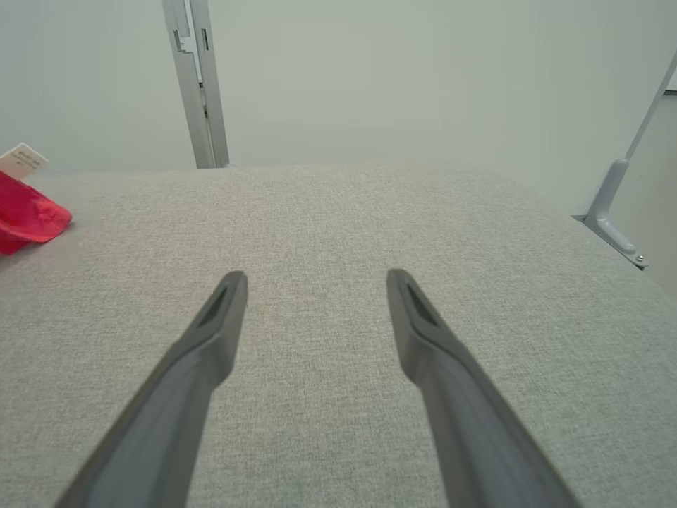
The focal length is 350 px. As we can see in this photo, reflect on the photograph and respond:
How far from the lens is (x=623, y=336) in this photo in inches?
9.55

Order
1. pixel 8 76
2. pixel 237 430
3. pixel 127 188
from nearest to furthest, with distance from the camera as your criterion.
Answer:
pixel 237 430
pixel 127 188
pixel 8 76

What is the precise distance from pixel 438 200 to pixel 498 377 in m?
0.21

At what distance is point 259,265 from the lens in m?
0.27

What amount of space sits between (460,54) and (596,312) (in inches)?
24.15

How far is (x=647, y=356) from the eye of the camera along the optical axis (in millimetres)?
231

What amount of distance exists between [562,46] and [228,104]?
671 mm

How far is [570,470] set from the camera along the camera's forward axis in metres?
0.17

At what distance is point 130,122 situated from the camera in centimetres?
66.0

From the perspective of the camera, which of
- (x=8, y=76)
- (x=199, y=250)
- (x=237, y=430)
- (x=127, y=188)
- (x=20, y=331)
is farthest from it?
(x=8, y=76)

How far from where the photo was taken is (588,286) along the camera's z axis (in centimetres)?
28.3

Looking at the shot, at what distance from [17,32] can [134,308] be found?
0.69m

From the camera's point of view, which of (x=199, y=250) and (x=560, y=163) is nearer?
(x=199, y=250)

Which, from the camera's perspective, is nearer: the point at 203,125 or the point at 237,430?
the point at 237,430

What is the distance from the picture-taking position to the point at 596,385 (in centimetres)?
20.9

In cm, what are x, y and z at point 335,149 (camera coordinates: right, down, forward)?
(-0.8, -23.0, 77.2)

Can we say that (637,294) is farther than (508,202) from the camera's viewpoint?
No

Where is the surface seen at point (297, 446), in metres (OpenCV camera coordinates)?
(-0.020, 0.094, 0.168)

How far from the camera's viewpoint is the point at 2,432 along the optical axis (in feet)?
0.50

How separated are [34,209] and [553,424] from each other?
1.296 feet

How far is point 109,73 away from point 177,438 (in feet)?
2.54

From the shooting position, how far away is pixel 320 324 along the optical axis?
225 mm

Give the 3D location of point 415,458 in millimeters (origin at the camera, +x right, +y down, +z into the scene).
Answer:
(37, 98, 170)
